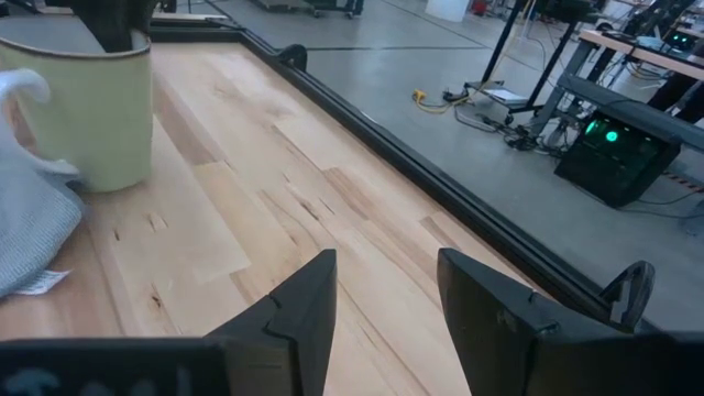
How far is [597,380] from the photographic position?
4.5 centimetres

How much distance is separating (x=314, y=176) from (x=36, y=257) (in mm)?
251

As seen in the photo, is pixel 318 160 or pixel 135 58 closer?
pixel 135 58

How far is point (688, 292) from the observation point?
5.801 ft

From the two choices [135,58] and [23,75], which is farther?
[135,58]

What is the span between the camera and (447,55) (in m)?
4.276

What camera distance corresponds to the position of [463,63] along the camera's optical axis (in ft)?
13.600

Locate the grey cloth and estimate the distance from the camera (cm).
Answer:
(26, 230), 26.1 cm

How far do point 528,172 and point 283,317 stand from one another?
2.671m

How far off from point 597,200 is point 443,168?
1.066m

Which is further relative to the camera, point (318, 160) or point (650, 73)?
point (650, 73)

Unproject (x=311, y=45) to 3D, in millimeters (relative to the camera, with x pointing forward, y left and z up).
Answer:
(3540, 412, 1531)

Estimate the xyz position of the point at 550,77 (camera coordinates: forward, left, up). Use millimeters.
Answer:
(3193, -1780, 1100)

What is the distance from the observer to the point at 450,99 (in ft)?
10.444

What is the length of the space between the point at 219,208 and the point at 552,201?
2.304 meters

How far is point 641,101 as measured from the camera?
2.245m

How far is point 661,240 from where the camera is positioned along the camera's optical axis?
210.0 cm

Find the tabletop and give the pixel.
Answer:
(165, 237)

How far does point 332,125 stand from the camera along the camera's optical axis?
51.5 centimetres
